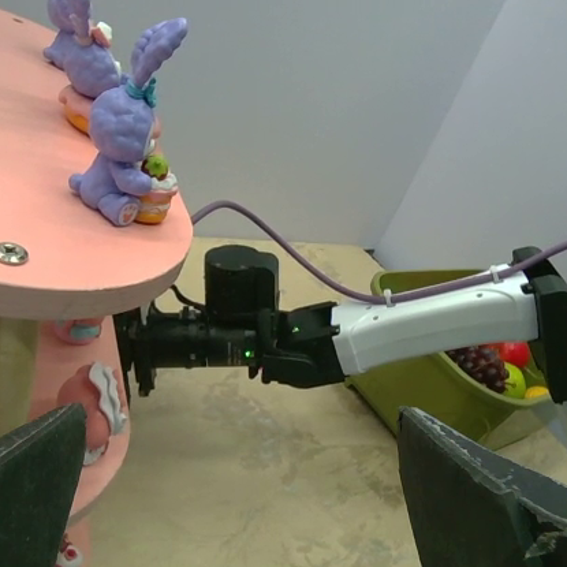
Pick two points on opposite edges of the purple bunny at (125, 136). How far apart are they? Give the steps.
Real size ≈ 8.5 cm
Opposite edges: (102, 213), (161, 23)
Apparent size = sqrt((161 - 102)^2 + (213 - 23)^2) = 199 px
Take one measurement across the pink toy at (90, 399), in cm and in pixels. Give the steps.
Real size ≈ 4.6 cm
Opposite edges: (77, 370), (108, 440)
Apparent size = sqrt((108 - 77)^2 + (440 - 370)^2) = 77 px
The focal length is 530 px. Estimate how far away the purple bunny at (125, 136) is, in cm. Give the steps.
Distance from the camera = focal length * real size / apparent size = 530 * 8.5 / 199 = 22.6 cm
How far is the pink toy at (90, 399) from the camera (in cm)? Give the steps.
Distance from the camera = focal length * real size / apparent size = 530 * 4.6 / 77 = 31.7 cm
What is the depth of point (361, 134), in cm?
106.5
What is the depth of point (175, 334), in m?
0.513
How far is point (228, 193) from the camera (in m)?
1.009
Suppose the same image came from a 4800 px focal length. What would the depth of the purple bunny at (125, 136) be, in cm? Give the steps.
Distance from the camera = focal length * real size / apparent size = 4800 * 8.5 / 199 = 205.0 cm
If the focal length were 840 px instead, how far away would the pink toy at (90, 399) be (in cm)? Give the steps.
Distance from the camera = focal length * real size / apparent size = 840 * 4.6 / 77 = 50.2 cm
